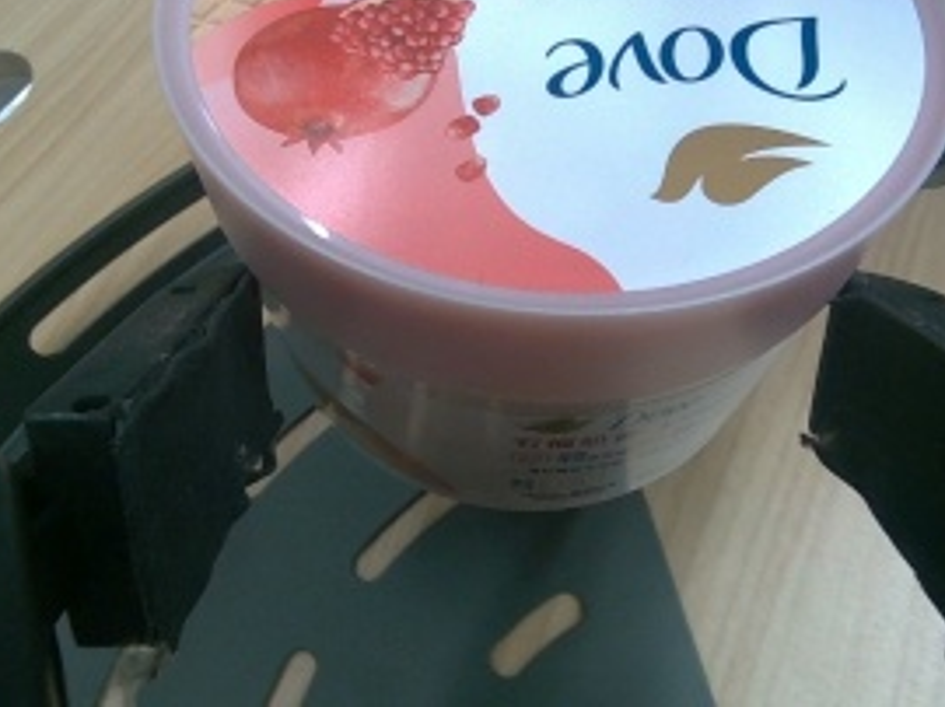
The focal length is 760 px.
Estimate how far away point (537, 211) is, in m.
0.067
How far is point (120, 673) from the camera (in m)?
0.182
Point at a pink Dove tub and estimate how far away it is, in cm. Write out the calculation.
Pixel: (568, 138)
Endpoints: (208, 187), (918, 187)
Apparent size = 918 − 208 = 710 px
Real size ≈ 6.5 cm
Distance = focal length × real size / apparent size = 760 × 6.5 / 710 = 7.0 cm
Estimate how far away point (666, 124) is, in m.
0.071
